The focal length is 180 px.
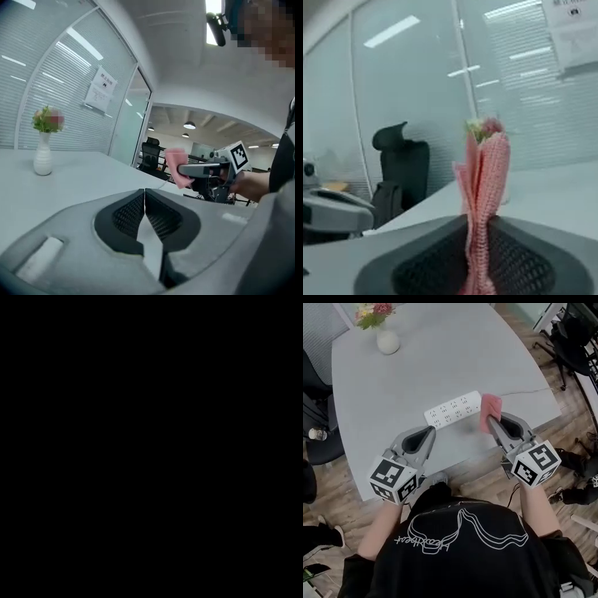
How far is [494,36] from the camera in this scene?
0.99 metres

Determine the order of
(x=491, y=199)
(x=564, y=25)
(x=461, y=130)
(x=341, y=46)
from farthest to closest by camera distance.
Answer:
(x=341, y=46) → (x=461, y=130) → (x=564, y=25) → (x=491, y=199)

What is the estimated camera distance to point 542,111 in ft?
3.06

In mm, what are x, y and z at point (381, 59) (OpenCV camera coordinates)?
(-604, -722, 1448)

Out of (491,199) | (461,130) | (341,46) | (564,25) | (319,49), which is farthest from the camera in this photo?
(319,49)

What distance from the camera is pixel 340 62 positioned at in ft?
5.67

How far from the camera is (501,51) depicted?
38.80 inches

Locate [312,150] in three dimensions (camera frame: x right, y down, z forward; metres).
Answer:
(-1.842, 0.075, 2.263)

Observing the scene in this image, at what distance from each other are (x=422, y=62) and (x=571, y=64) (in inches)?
38.77

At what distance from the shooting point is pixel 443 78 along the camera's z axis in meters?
1.20

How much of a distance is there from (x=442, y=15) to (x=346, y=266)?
1443 mm

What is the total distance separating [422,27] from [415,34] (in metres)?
0.08

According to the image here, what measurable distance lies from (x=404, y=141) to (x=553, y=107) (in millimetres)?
911

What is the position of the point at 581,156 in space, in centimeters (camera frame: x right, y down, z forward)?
(70.3, 6.5, 85.6)

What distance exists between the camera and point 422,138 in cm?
135.7

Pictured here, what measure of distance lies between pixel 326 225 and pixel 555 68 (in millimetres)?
1103

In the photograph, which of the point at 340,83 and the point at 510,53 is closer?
the point at 510,53

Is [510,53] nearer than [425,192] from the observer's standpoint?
Yes

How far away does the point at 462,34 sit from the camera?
3.566 feet

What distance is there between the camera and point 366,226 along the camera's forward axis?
192mm

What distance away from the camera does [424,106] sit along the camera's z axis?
1.31 metres

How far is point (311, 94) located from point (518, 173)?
8.545 ft
